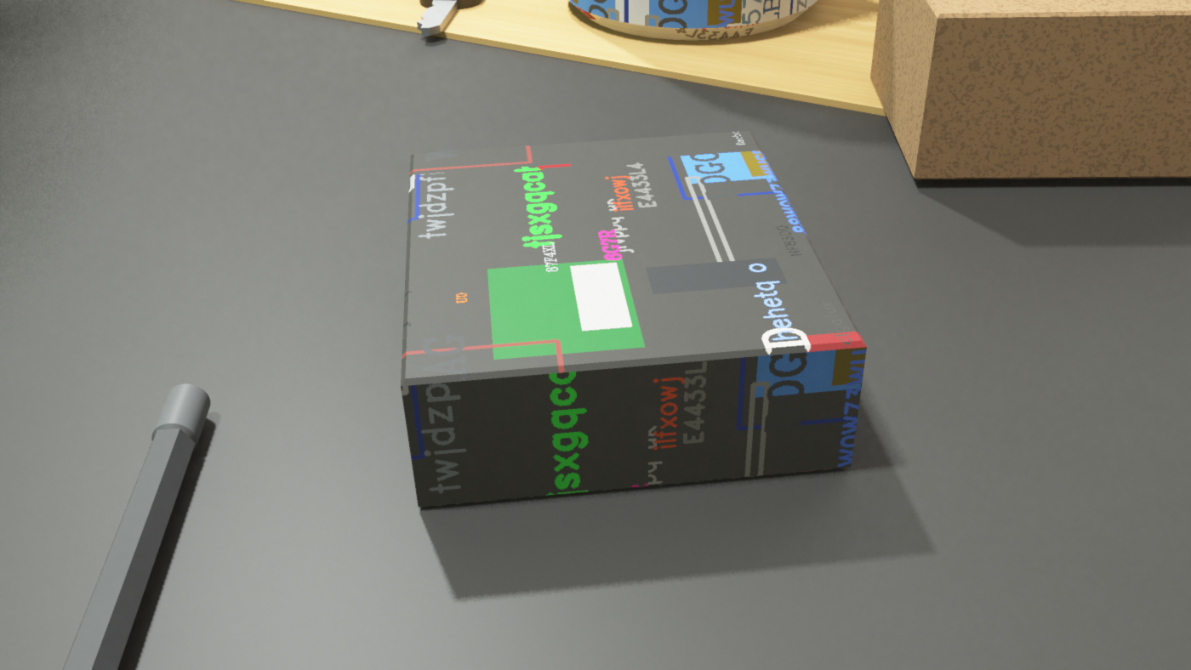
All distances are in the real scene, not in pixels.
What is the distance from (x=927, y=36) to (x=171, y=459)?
0.190 meters

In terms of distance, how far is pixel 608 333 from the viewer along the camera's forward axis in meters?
0.190

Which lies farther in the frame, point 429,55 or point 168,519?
point 429,55

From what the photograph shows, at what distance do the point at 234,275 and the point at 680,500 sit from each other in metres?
0.122

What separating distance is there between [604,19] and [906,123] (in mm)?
120

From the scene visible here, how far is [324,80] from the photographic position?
1.165ft

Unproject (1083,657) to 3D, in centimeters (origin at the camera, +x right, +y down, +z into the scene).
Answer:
(7.0, 4.6, 16.7)

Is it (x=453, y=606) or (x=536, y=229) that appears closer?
(x=453, y=606)

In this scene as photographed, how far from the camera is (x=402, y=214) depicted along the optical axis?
11.13 inches

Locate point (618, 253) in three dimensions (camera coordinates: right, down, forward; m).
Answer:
(0.004, -0.015, 0.212)

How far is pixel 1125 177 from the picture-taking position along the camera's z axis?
28.5 centimetres

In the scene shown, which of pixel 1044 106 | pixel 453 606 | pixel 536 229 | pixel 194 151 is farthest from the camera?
pixel 194 151

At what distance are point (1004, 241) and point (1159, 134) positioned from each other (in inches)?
1.98

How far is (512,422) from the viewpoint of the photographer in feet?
0.615

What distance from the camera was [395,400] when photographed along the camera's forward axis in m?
0.221

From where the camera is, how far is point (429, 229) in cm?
22.1

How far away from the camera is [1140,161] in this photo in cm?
28.2

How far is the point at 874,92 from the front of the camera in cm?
33.3

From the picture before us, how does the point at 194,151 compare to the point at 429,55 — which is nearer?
the point at 194,151

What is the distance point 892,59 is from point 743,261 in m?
0.129

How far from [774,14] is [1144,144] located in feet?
0.418

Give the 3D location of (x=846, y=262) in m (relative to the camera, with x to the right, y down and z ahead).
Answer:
(0.056, -0.016, 0.260)

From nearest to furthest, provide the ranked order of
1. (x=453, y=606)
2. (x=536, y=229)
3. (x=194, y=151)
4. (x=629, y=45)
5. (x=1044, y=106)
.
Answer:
(x=453, y=606) → (x=536, y=229) → (x=1044, y=106) → (x=194, y=151) → (x=629, y=45)
